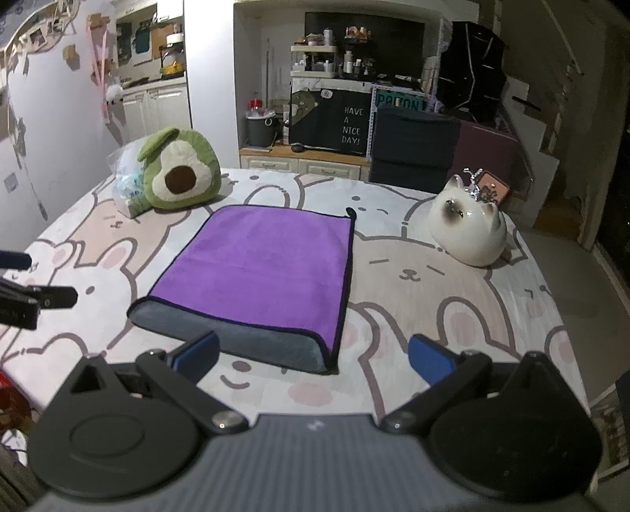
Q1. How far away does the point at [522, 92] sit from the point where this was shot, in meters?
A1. approx. 1.37 m

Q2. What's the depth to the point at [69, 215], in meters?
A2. approx. 0.58 m

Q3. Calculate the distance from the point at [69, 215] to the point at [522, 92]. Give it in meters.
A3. approx. 2.50 m

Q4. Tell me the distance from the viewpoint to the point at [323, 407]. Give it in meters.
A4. approx. 0.30 m

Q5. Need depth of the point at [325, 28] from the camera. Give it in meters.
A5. approx. 1.74 m

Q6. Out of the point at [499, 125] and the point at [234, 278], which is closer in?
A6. the point at [234, 278]

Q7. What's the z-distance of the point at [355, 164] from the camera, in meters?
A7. approx. 2.11 m

